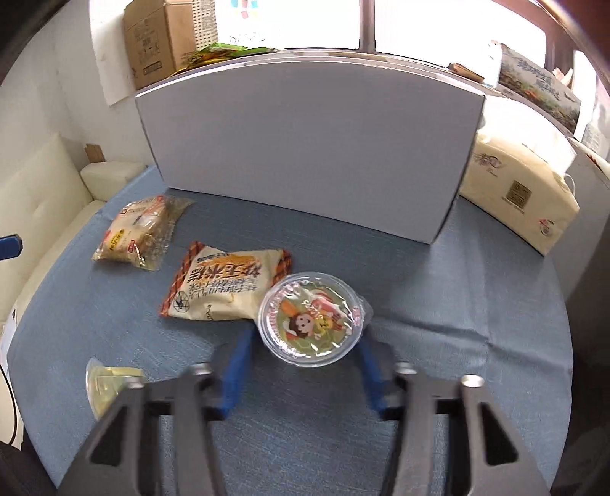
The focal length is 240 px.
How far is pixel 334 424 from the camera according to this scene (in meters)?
0.107

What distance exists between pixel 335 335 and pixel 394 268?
87mm

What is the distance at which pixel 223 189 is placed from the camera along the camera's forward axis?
21.6 centimetres

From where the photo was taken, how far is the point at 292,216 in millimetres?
208

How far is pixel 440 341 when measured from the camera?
0.426 ft

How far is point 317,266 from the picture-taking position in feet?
0.569

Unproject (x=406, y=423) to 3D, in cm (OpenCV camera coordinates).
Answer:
(3.1, 4.7, 5.3)

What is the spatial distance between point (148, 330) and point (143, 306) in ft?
0.081

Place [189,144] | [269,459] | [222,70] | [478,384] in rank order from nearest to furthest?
[478,384] → [269,459] → [222,70] → [189,144]

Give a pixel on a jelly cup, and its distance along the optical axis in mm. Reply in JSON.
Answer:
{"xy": [311, 319], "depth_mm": 113}

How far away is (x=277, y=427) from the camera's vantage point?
10.7 cm

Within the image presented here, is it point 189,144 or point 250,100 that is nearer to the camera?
point 250,100

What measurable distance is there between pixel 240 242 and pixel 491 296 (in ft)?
0.715

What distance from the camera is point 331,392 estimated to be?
0.119 meters

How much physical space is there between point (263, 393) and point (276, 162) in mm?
162

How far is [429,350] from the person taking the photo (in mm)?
127

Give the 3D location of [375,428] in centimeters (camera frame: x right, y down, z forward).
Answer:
(4.2, 9.2, 10.2)

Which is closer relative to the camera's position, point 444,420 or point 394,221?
point 444,420
